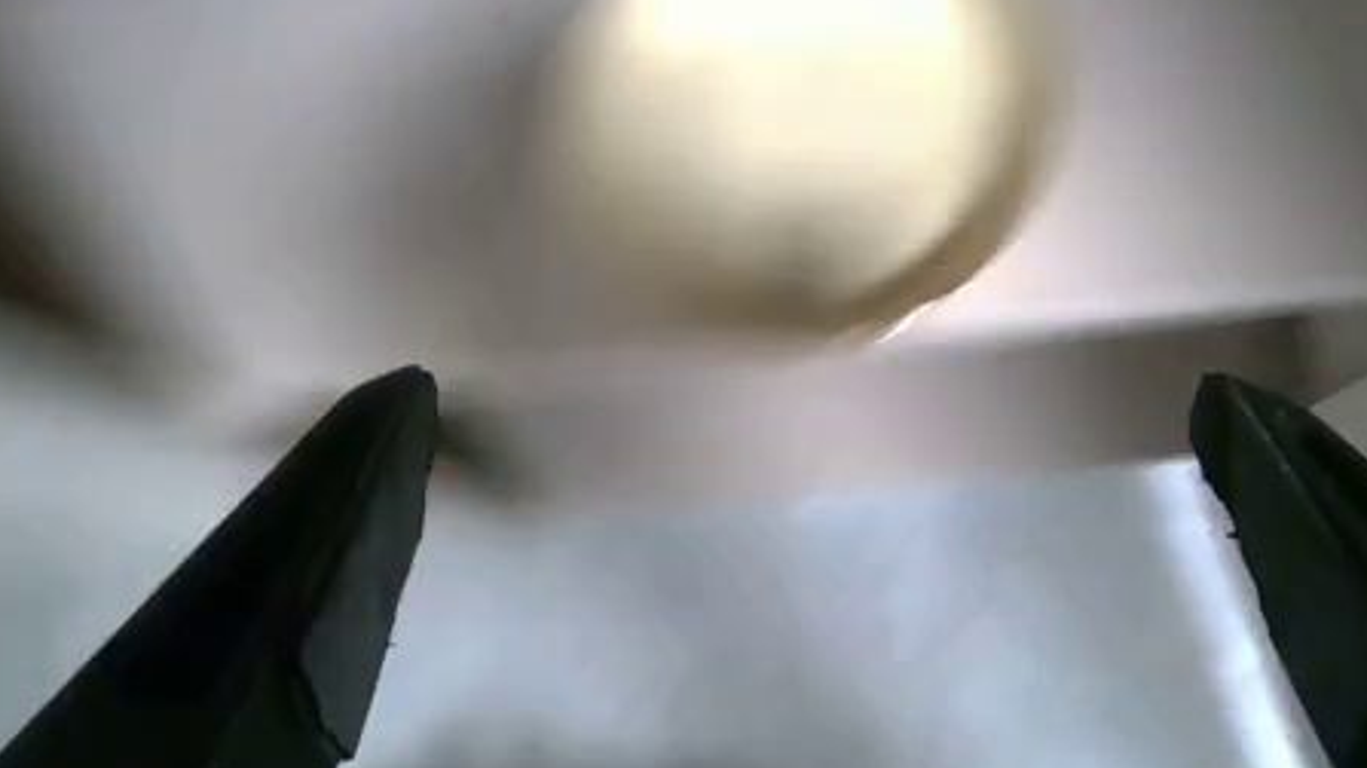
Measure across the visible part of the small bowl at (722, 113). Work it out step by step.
True size ≈ 14.8 cm
Endpoints: (542, 113), (1041, 113)
Apparent size = 1041 − 542 = 499 px
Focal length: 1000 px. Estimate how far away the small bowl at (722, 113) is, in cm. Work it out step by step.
Distance = focal length × true size / apparent size = 1000 × 14.8 / 499 = 29.7 cm
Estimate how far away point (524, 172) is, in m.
0.301
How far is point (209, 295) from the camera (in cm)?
30.9
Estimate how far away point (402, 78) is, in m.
0.314
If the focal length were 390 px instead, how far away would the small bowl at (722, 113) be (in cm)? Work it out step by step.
Distance = focal length × true size / apparent size = 390 × 14.8 / 499 = 11.6 cm
